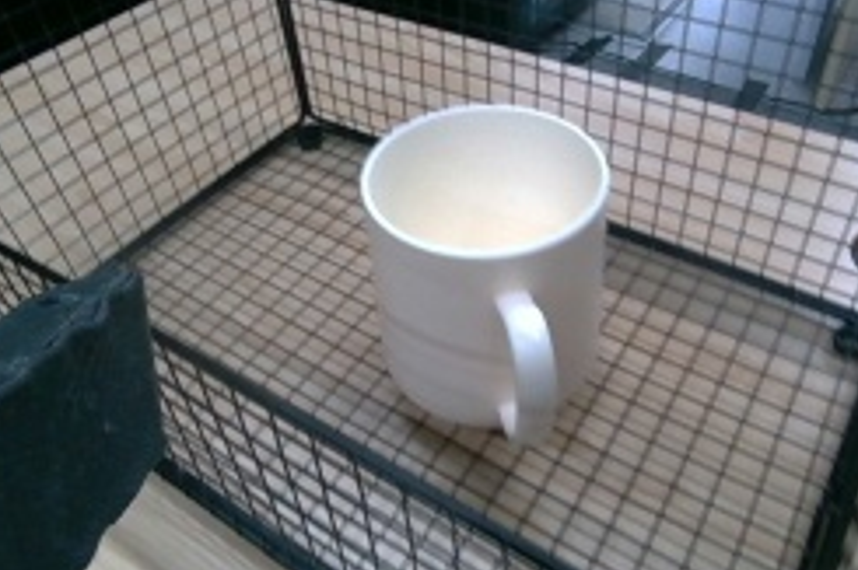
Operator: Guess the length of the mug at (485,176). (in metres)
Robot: approx. 0.115 metres
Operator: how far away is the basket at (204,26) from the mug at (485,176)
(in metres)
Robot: approx. 0.368 metres
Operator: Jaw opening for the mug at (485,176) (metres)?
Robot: approx. 0.072 metres
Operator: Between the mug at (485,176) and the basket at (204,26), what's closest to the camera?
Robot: the mug
